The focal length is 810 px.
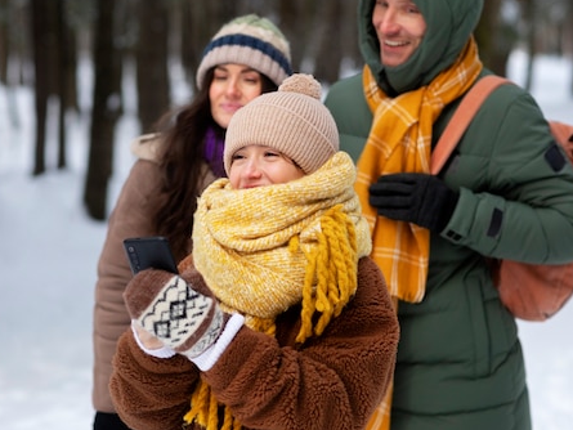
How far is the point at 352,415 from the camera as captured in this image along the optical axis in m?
1.68

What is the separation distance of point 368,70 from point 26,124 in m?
21.8

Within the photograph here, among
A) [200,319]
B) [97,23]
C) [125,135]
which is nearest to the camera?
[200,319]

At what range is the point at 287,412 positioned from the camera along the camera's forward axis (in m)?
1.61

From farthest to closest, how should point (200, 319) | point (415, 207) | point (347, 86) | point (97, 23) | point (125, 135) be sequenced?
1. point (125, 135)
2. point (97, 23)
3. point (347, 86)
4. point (415, 207)
5. point (200, 319)

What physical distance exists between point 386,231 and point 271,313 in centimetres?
96

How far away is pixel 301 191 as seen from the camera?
5.58ft

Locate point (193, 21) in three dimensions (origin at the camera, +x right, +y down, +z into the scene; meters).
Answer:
(-3.39, -7.08, 29.42)

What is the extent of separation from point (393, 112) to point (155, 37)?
1053 centimetres

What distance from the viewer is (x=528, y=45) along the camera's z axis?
907 inches

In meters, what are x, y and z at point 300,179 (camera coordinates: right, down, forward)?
(0.03, -0.08, 1.74)

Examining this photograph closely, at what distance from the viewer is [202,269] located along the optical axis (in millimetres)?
1727

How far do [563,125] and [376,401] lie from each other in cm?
145

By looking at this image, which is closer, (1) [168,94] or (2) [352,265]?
(2) [352,265]

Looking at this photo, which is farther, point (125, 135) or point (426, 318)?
point (125, 135)

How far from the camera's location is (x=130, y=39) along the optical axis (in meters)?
22.9

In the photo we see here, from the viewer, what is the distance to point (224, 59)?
280 cm

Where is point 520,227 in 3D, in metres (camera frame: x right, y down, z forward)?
(0.72, 0.04, 2.49)

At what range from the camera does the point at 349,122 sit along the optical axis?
283 centimetres

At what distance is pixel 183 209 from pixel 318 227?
1090mm

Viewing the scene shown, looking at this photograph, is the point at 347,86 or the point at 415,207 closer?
the point at 415,207

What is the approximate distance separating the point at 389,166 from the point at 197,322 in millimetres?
1260

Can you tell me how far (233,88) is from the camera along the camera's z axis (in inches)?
110
